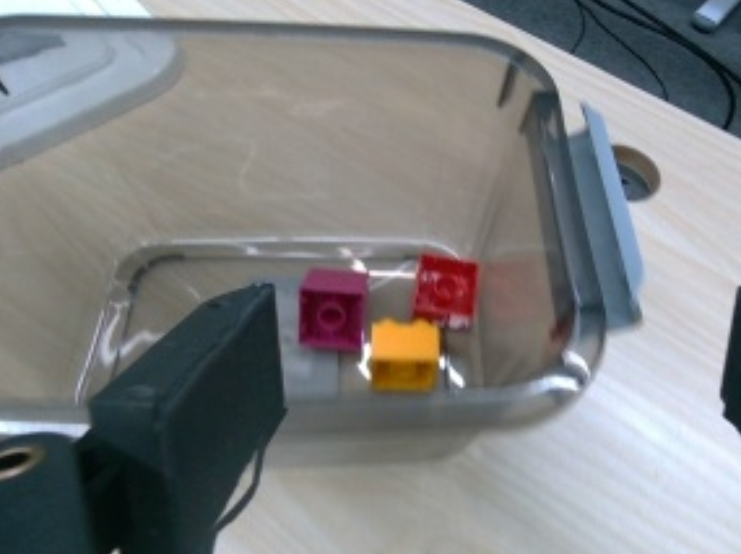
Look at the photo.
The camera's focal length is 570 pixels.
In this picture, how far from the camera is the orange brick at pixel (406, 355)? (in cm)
26.0 centimeters
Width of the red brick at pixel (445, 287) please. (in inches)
1.2 inches
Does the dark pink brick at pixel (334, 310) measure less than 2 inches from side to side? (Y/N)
Y
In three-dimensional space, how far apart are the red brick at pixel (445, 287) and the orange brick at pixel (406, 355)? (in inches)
2.1 inches
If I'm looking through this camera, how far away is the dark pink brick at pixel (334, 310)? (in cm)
28.6 centimeters
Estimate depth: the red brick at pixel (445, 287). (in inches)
11.8 inches
